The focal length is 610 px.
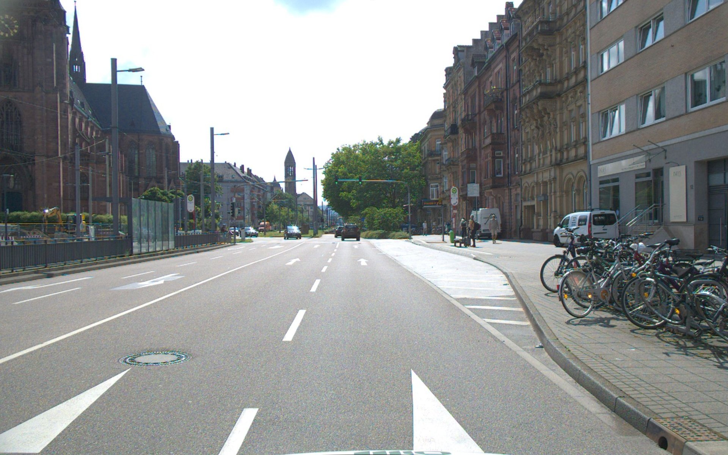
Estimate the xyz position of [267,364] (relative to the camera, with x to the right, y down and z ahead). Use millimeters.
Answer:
(-1124, 1472, 6722)

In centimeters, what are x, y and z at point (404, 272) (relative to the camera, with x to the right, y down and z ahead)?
(109, 148, 1957)

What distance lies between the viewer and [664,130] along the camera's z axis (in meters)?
26.8

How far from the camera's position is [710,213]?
2455cm

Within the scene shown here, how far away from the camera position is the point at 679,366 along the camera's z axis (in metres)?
6.15

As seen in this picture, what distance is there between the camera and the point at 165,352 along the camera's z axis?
728 cm

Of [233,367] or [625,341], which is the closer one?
[233,367]

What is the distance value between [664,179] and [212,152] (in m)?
33.2

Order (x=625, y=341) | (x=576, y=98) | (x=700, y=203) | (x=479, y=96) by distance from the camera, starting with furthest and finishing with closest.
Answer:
(x=479, y=96)
(x=576, y=98)
(x=700, y=203)
(x=625, y=341)

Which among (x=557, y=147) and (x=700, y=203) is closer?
(x=700, y=203)

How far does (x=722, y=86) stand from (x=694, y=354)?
20745mm

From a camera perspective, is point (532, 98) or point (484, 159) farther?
point (484, 159)

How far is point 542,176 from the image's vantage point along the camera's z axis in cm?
4251

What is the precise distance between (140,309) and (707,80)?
2249cm

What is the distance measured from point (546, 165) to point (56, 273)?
31.1 m

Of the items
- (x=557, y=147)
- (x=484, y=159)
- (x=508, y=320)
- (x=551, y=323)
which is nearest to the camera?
(x=551, y=323)

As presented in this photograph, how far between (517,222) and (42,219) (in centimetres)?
6172

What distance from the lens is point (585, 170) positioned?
35794 mm

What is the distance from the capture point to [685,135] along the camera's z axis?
82.4 feet

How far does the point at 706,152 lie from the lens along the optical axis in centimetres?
2373

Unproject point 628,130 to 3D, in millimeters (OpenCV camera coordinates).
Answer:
(12778, -4386, 30204)

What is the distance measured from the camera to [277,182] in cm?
5807

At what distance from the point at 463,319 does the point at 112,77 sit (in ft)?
78.6
